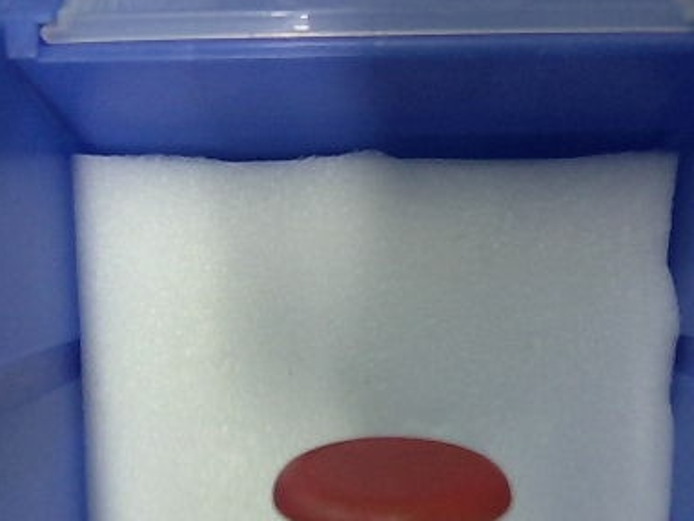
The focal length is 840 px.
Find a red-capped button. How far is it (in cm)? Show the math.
Location: (383, 500)
Endpoints: (275, 500), (509, 500)
Size in pixels = 509 - 275 = 234 px
Real size ≈ 4.0 cm
Depth = focal length × real size / size in pixels = 840 × 4.0 / 234 = 14.4 cm
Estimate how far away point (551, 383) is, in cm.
24.4
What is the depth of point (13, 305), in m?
0.205
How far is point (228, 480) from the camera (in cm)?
25.0
